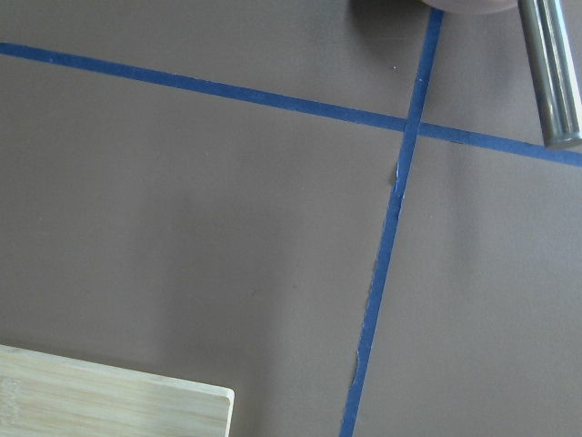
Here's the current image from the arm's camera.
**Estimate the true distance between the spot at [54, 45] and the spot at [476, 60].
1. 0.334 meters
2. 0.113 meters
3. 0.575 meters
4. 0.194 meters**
1

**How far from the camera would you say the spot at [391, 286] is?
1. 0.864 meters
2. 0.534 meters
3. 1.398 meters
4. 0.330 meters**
4

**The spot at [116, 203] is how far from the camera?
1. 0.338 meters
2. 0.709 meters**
1

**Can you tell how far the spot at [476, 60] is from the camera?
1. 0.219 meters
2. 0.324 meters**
2

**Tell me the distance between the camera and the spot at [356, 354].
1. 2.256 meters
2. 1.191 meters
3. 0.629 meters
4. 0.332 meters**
4

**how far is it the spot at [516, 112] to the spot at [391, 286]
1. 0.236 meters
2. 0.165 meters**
2

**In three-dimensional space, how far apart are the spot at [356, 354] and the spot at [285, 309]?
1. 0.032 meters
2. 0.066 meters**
2

